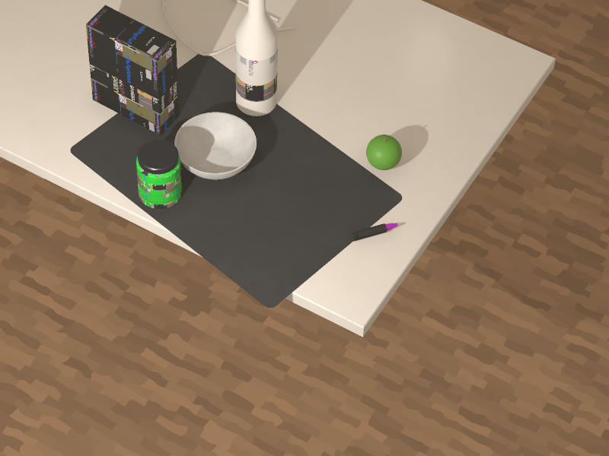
**Compute the depth of the bowl near x=215, y=145 in camera coordinates. Use metres. Digits only.**
3.60

**Camera-to-jar near x=158, y=174 range in metres? Digits only.**
3.44

**Can you see whether the spot at pixel x=386, y=225 or the spot at pixel x=152, y=406 is farther from the camera?**
spot at pixel x=152, y=406

